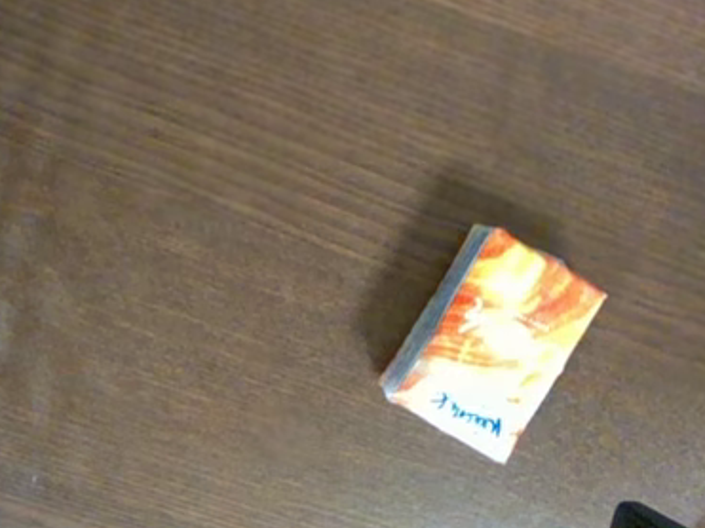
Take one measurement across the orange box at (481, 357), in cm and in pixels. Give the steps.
Real span ≈ 7.4 cm
Edges: (438, 429), (545, 253)
Span in the image = √((545 - 438)² + (429 - 253)²) = 206 px
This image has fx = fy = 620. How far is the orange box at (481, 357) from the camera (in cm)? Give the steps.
Distance from the camera = focal length × real span / span in the image = 620 × 7.4 / 206 = 22.3 cm
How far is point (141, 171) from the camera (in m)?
0.247
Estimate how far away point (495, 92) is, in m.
0.243
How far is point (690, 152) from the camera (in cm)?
24.4
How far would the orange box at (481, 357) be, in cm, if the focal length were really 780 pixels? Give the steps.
Distance from the camera = focal length × real span / span in the image = 780 × 7.4 / 206 = 28.0 cm
